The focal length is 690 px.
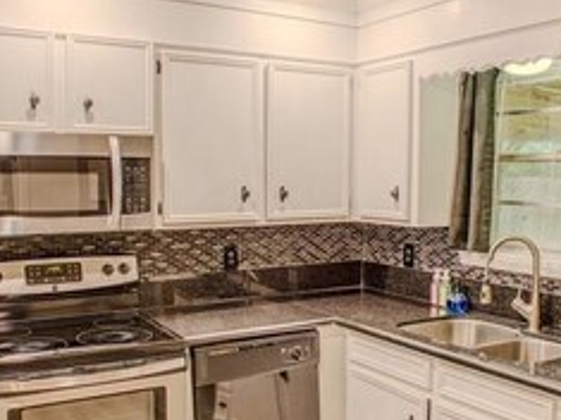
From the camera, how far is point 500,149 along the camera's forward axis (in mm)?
3079

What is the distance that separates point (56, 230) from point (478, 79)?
75.6 inches

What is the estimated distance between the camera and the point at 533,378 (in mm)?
2272

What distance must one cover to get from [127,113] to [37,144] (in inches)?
16.0

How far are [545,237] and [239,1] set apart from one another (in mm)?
1753

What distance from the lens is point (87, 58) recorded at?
2911 mm

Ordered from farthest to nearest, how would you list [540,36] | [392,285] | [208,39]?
[392,285]
[208,39]
[540,36]

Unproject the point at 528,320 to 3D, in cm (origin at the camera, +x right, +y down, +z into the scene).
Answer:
(106, 48, 294)

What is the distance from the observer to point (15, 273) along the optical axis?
2977mm

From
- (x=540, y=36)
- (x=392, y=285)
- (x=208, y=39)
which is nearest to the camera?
(x=540, y=36)

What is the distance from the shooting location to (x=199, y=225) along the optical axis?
3.19 m

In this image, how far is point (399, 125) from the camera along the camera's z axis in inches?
132

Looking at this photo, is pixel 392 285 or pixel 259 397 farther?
pixel 392 285

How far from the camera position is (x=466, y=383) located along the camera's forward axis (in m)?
2.55

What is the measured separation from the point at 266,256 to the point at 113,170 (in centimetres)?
109

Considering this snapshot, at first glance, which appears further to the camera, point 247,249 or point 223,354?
point 247,249

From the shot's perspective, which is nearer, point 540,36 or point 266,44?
point 540,36

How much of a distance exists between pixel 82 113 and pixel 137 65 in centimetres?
33

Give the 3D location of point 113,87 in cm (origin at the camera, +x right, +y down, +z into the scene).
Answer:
(-71, -52, 296)

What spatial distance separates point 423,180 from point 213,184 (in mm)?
995

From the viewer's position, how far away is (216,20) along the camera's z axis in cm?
322

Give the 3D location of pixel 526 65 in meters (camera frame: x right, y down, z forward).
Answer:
(1.02, -0.60, 2.87)

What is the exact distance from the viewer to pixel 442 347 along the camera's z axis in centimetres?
266
